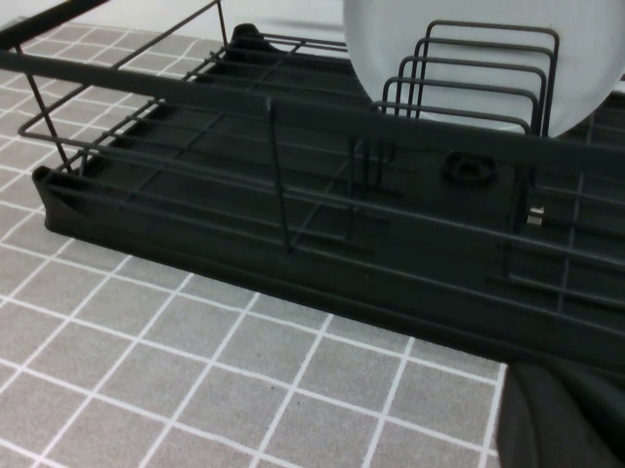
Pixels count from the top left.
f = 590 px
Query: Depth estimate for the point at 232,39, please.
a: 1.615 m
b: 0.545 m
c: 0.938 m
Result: b
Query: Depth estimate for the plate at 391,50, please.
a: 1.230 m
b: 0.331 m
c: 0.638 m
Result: b
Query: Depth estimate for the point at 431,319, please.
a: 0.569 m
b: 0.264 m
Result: b
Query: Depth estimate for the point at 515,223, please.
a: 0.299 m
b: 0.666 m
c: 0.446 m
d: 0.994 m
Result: a
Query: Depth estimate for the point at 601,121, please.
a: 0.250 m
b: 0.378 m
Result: b
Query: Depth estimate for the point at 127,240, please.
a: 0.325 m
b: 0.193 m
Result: a
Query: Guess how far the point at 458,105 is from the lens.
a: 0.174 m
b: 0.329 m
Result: b
